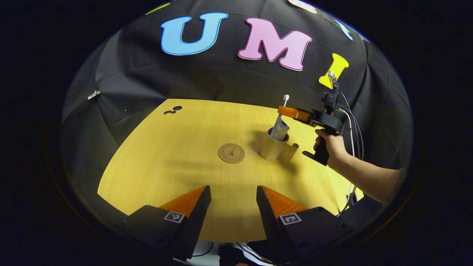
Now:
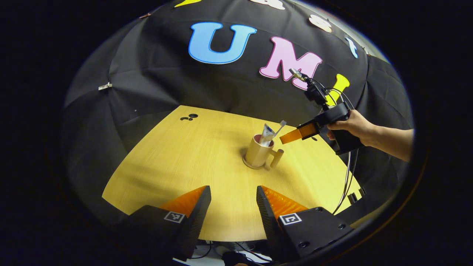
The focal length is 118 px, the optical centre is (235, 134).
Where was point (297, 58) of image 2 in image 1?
[280, 37]
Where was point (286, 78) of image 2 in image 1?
[271, 58]
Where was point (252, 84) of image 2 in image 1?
[233, 69]
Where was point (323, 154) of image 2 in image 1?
hidden
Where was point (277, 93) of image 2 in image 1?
[264, 75]
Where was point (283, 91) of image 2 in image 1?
[270, 73]
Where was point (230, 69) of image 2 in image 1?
[206, 57]
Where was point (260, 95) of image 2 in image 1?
[245, 80]
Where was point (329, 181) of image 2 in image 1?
[324, 176]
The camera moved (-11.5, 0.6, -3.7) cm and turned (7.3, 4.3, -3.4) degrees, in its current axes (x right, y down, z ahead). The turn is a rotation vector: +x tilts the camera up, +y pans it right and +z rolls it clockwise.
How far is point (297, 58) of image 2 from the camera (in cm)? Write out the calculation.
Match in image 1: (280, 37)
Lens distortion: too large to triangulate
Depth ≈ 42.9 cm
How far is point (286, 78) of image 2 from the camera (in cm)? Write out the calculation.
Match in image 1: (271, 58)
Lens distortion: too large to triangulate
Depth ≈ 51.8 cm
